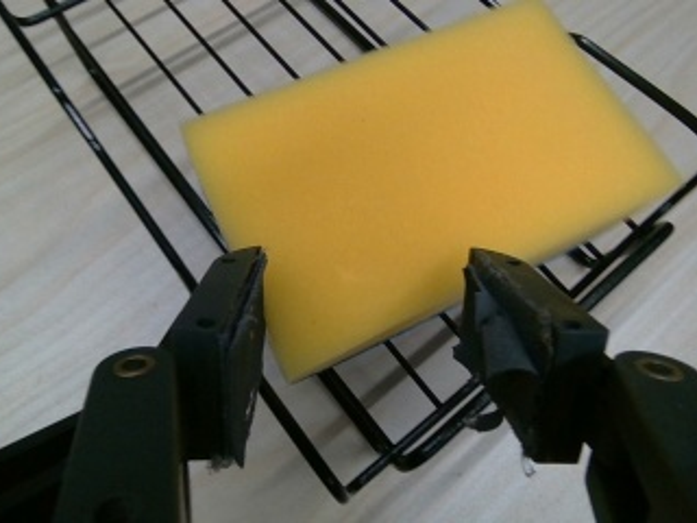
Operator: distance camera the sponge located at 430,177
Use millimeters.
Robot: 130 mm or so.
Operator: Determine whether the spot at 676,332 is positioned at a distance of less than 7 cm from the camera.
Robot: No
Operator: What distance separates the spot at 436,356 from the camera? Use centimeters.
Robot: About 16.9 cm from the camera.
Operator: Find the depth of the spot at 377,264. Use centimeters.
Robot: Roughly 11.8 cm.
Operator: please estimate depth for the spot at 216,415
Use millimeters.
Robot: The depth is 71 mm.
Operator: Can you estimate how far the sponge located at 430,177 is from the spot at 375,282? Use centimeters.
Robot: Close to 3.5 cm.
